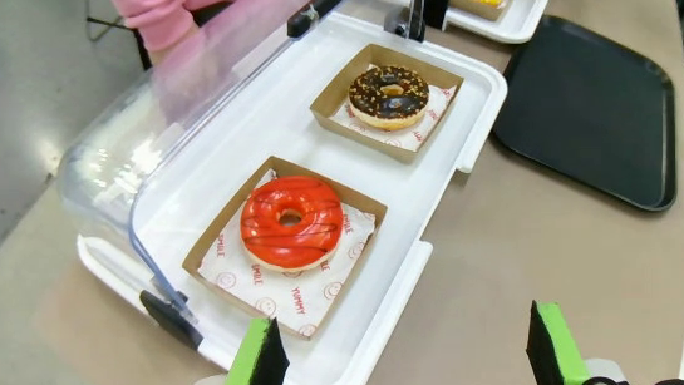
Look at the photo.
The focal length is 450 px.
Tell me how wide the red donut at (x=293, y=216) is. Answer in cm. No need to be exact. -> 9
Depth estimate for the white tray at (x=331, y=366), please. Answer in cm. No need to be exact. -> 35
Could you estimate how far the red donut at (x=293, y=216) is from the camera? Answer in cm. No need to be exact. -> 40
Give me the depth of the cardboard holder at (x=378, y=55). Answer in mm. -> 554
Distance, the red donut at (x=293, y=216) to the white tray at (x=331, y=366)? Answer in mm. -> 137
